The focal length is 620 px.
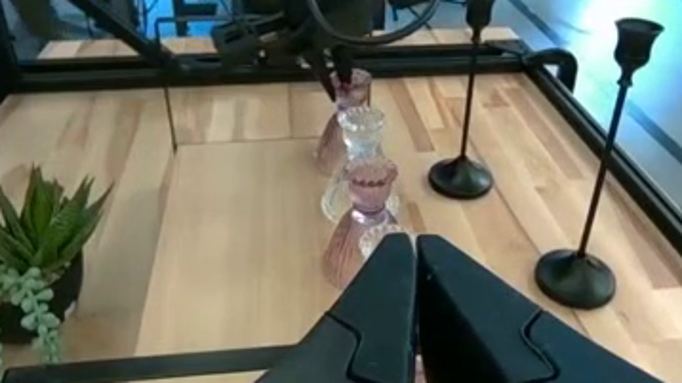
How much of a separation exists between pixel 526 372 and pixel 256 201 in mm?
512

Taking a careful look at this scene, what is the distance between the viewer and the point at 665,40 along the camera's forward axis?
324.0 cm

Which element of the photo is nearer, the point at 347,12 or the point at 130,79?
the point at 347,12

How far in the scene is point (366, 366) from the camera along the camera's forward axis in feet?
0.21

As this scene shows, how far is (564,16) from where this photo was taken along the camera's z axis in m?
3.46

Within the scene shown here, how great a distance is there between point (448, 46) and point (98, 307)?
0.64 metres

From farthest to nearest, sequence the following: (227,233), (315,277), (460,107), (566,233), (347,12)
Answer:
(460,107) > (566,233) > (227,233) > (315,277) > (347,12)

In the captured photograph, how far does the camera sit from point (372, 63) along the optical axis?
89.5cm

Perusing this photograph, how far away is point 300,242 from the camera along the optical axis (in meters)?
0.52

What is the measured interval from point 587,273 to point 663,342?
7.9 centimetres

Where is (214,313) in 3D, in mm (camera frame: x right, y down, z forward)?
(-91, 88, 456)

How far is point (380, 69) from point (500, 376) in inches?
33.36

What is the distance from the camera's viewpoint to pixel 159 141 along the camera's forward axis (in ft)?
2.42

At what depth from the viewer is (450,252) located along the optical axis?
96 millimetres

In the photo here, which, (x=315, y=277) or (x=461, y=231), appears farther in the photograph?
(x=461, y=231)

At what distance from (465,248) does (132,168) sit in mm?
372

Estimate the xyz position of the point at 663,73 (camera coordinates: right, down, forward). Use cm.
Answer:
(155.8, -56.9, 290.3)

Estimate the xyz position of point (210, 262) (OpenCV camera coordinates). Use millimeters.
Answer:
(-103, 56, 501)

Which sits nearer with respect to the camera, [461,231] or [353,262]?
[353,262]

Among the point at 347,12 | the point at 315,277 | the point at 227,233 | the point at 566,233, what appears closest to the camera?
the point at 347,12

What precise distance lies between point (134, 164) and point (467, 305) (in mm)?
669

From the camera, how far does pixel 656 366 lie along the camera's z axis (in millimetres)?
465

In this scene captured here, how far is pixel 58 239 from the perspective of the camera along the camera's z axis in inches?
18.00
